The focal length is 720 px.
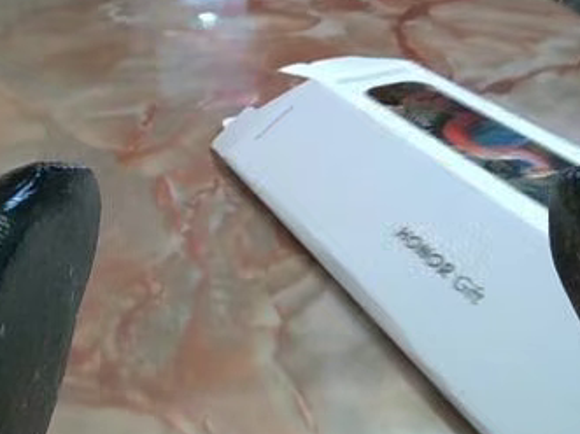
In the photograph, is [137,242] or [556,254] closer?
[556,254]

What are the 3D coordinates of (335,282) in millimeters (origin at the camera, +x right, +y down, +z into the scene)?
(16, 23, 264)

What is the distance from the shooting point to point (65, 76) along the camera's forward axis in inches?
17.36

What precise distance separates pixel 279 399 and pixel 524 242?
0.301ft

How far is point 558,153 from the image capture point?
275 mm

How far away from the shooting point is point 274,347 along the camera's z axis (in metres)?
0.237

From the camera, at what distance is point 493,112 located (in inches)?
12.08

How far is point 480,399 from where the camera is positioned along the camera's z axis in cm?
20.5

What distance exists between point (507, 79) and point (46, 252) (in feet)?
1.278

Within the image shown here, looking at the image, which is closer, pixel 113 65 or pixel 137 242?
pixel 137 242

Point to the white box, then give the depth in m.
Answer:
[461, 245], 0.240 m

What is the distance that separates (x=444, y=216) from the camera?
0.252 m

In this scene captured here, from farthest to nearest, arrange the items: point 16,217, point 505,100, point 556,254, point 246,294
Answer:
point 505,100, point 246,294, point 556,254, point 16,217

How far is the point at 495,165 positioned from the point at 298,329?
96mm

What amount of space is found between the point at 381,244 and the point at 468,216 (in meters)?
0.032

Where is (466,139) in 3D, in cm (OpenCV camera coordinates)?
(7.1, -3.2, 28.4)

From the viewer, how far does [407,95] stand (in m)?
0.323

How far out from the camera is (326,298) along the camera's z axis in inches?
10.12
